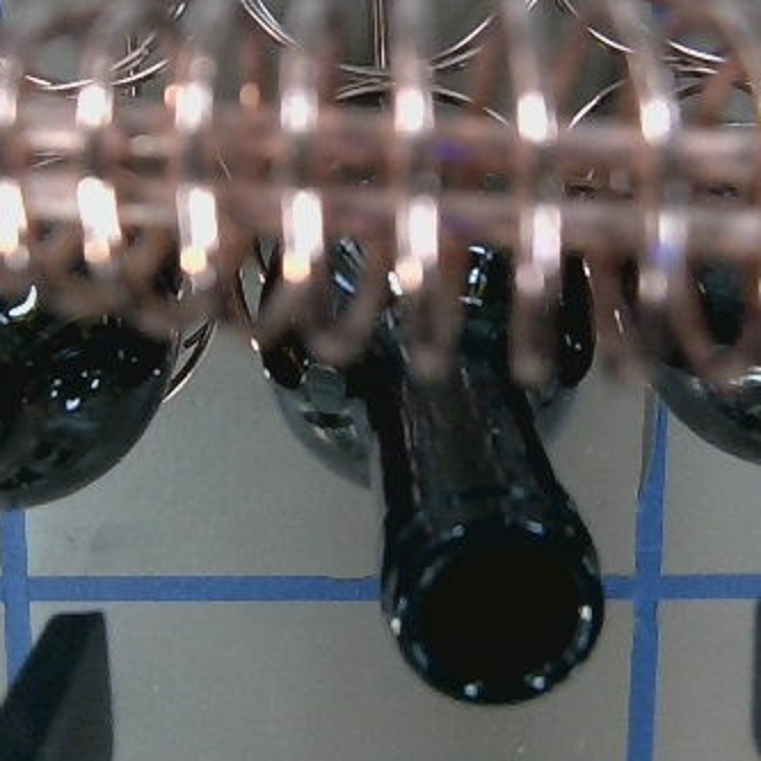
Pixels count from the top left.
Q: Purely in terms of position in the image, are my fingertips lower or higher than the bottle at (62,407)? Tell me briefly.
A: The fingertips are lower in the image.
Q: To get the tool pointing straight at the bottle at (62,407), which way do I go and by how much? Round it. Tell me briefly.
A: Just 7 cm to the left and 2 cm up.
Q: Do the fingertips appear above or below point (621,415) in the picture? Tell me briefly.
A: The fingertips appear below point (621,415) in the picture.
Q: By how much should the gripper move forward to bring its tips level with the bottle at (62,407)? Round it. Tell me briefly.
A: Close to 4 cm.
